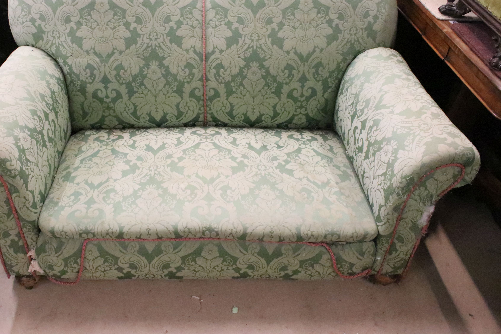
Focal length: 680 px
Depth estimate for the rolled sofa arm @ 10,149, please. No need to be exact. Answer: 7 ft
